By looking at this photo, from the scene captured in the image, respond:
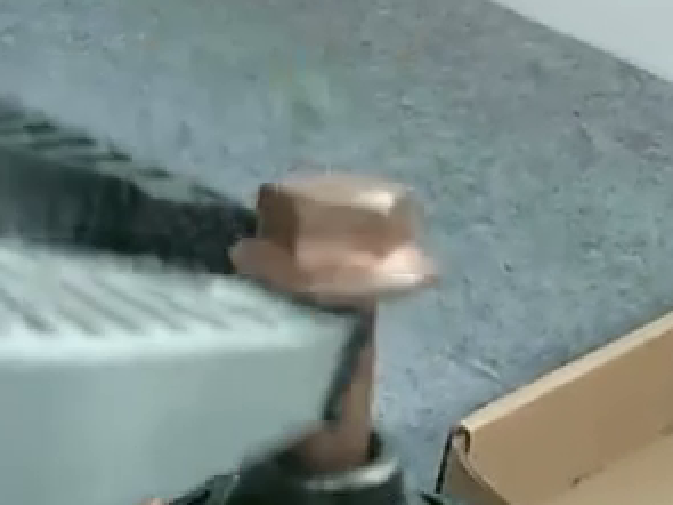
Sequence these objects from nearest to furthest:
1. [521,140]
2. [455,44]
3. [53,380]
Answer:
[53,380] < [521,140] < [455,44]

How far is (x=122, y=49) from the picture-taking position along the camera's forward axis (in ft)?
1.551

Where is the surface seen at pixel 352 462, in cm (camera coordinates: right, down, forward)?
(0.2, 2.2, 10.8)

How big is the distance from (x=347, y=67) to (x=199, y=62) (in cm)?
6.7

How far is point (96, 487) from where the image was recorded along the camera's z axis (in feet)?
0.269

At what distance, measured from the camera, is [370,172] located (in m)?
0.411

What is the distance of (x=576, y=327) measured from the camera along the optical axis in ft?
1.139

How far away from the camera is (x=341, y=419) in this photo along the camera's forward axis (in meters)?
0.106

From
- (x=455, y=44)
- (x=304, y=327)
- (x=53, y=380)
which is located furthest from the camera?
(x=455, y=44)

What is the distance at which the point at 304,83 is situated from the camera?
462 millimetres

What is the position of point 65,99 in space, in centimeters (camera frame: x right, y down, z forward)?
(-11.2, -6.3, 43.4)

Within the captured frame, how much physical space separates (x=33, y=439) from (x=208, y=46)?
0.420m

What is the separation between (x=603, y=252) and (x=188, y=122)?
0.176 m

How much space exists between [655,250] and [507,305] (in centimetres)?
7.2

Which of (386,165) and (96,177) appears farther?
(386,165)

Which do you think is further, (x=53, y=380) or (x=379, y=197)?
(x=379, y=197)

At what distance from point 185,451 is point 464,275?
28.3 centimetres

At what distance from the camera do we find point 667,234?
0.395m

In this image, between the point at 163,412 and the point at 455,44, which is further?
the point at 455,44

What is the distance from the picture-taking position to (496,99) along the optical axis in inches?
18.32

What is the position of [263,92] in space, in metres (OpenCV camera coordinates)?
(-0.032, -0.069, 0.454)

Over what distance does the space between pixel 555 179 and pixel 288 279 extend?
332 mm

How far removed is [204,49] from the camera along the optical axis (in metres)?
0.480
